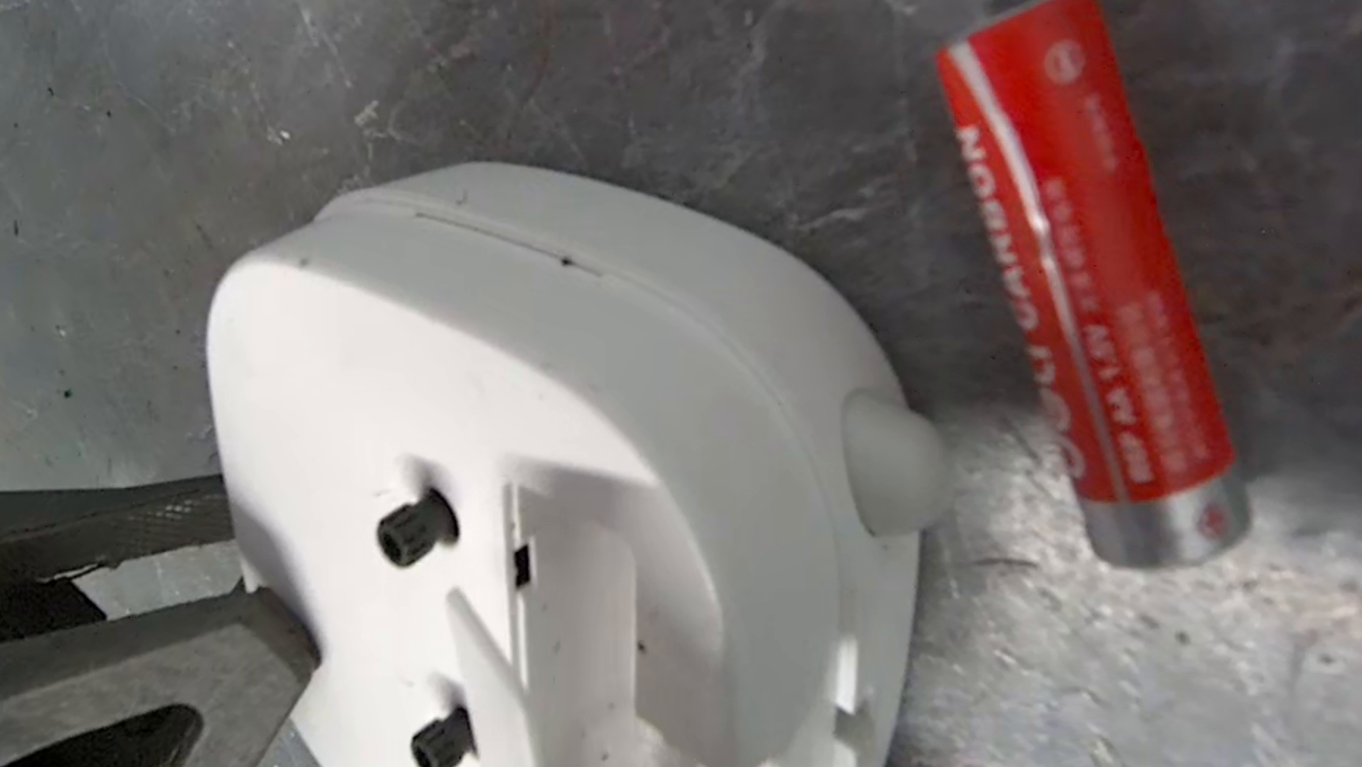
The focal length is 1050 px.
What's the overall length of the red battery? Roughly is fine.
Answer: My estimate is 5 cm.
